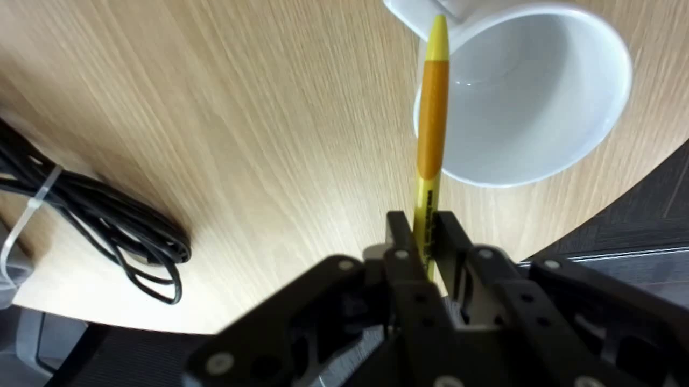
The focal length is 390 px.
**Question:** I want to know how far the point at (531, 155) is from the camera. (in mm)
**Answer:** roughly 221 mm

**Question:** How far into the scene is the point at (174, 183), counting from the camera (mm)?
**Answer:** roughly 341 mm

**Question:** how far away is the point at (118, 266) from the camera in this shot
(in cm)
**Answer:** roughly 42.8 cm

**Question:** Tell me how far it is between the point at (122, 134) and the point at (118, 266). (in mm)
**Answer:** roughly 189 mm

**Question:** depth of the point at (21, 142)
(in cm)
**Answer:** roughly 28.1 cm

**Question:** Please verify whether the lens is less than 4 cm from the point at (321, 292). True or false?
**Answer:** false

